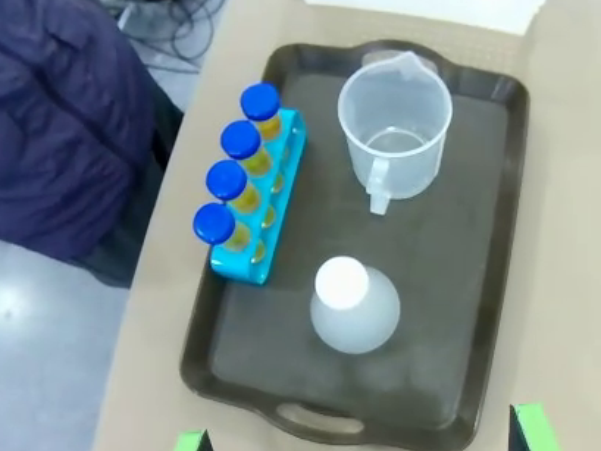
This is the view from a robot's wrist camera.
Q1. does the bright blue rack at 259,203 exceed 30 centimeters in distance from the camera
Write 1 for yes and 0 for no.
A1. 1

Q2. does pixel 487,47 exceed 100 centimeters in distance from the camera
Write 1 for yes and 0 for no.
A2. 0

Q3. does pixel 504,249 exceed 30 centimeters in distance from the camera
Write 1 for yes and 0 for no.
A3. 1

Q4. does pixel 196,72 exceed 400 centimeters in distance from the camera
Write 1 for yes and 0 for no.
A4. 0

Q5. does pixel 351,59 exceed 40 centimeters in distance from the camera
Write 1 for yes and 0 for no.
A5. 1

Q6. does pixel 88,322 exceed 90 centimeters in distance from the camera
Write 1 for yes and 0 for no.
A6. 1

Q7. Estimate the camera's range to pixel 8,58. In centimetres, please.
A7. Maybe 48.4 centimeters.

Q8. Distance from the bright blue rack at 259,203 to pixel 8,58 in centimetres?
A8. That's roughly 31.1 centimeters.

